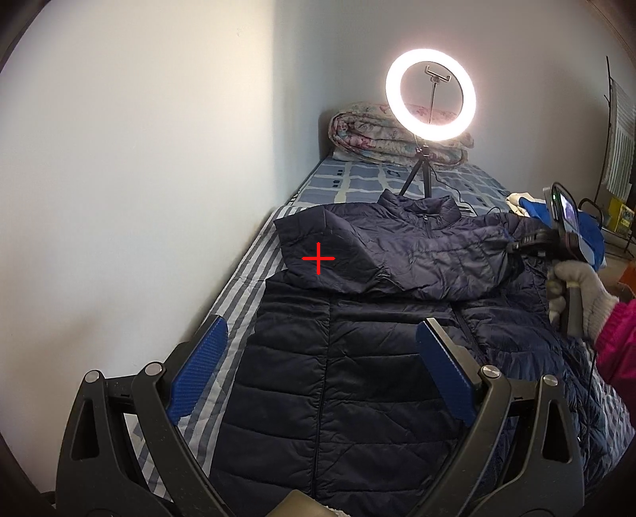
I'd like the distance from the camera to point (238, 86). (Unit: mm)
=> Approximately 372 mm
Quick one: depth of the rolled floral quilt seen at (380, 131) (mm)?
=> Approximately 1092 mm
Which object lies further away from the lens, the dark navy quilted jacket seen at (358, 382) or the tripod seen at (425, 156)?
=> The tripod
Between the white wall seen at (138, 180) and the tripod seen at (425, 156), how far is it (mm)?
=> Approximately 665 mm
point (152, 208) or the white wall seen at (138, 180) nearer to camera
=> The white wall seen at (138, 180)
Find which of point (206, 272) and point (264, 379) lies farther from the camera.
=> Point (206, 272)
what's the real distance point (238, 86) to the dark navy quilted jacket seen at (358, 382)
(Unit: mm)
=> Approximately 521 mm
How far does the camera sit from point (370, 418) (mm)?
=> Approximately 214 mm
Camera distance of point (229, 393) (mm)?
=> Approximately 242 mm
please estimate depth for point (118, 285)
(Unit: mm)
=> Approximately 200 mm
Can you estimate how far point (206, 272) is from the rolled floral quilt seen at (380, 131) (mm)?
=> Approximately 1075 mm
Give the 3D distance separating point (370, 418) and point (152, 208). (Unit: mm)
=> Approximately 345 mm
